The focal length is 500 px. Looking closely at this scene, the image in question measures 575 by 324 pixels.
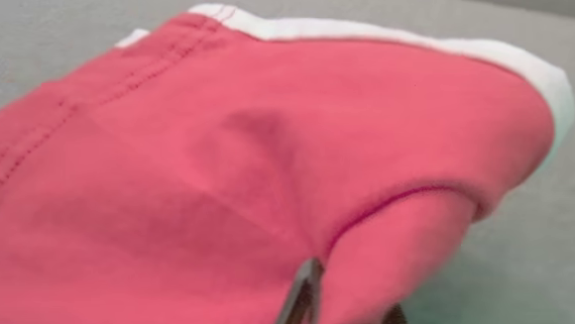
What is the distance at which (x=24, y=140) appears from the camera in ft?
0.552

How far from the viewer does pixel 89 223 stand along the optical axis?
5.58 inches

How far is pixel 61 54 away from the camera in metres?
0.301

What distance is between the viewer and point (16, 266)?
0.139 m

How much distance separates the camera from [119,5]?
1.157 feet

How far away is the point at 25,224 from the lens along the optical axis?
0.476 feet

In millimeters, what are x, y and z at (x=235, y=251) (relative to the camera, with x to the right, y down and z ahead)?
(-13, 24, 130)

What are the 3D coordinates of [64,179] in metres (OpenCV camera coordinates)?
(-0.065, 0.005, 0.151)

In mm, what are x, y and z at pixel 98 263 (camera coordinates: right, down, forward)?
(-51, 28, 137)

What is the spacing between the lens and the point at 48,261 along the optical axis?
0.139 meters

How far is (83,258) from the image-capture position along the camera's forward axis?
0.453ft

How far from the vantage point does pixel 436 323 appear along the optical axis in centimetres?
15.9
